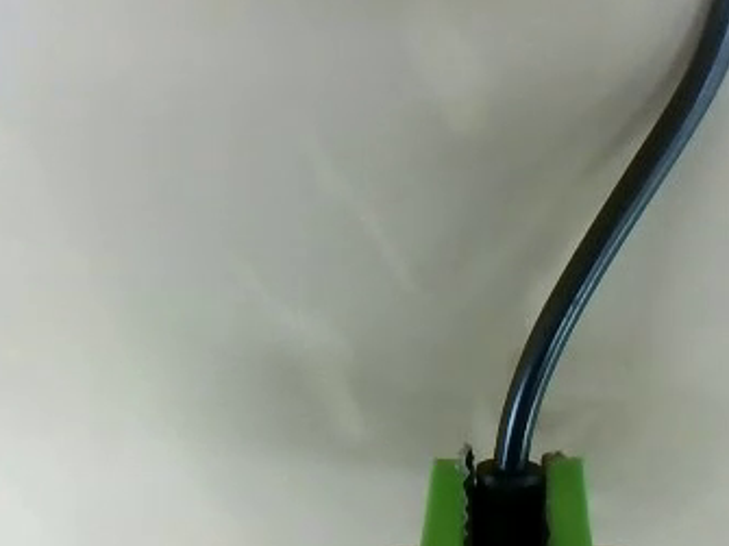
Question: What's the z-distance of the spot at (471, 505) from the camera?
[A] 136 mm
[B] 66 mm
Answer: [A] 136 mm

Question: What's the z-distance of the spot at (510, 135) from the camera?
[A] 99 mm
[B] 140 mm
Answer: [B] 140 mm

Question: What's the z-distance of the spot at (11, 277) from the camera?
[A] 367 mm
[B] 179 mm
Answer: [B] 179 mm

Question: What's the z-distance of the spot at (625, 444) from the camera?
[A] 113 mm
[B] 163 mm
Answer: [B] 163 mm

